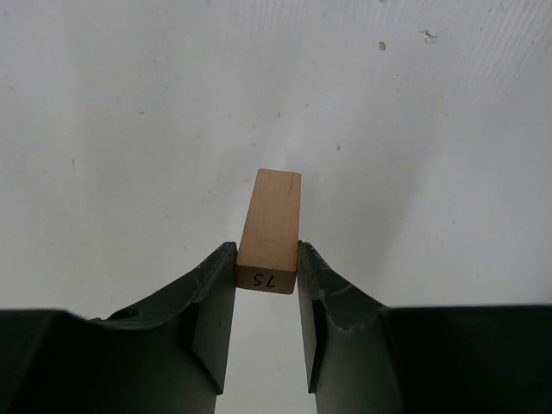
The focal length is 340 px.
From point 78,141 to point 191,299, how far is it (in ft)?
0.786

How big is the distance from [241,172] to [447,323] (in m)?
0.237

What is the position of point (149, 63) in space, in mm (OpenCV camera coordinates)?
(-88, -102, 230)

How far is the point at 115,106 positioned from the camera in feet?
0.811

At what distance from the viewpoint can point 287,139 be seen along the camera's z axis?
24.4 cm

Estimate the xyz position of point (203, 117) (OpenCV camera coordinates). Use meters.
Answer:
(-0.055, -0.068, 0.244)

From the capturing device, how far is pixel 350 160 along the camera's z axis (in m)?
0.246

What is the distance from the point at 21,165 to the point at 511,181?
0.386m

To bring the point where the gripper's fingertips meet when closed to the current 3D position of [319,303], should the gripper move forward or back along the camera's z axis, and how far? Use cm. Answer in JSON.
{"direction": "back", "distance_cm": 6.9}

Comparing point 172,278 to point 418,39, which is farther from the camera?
point 172,278

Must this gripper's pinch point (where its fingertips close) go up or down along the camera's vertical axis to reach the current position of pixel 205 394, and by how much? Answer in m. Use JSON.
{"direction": "down", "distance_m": 0.027}

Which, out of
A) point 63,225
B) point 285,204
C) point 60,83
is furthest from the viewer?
point 63,225

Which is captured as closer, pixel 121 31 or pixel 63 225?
pixel 121 31

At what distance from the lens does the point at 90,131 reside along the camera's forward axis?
10.20 inches

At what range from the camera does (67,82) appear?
0.795ft

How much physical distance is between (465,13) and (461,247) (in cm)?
16.7

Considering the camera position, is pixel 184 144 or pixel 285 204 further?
pixel 184 144

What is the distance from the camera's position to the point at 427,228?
0.872ft

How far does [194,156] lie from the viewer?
0.850 ft

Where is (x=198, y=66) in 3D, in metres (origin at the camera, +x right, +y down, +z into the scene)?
(-0.054, -0.098, 0.227)

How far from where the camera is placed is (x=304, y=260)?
0.391 ft

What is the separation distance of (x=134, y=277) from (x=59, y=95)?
17.3 cm

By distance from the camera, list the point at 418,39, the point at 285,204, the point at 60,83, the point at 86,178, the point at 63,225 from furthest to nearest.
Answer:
1. the point at 63,225
2. the point at 86,178
3. the point at 60,83
4. the point at 418,39
5. the point at 285,204

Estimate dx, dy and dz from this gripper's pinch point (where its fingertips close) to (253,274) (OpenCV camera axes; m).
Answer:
(-0.004, 0.009, -0.014)

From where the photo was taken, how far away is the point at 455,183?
0.245 meters

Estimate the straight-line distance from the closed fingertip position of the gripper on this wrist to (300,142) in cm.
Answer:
11.8

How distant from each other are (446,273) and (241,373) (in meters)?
0.248
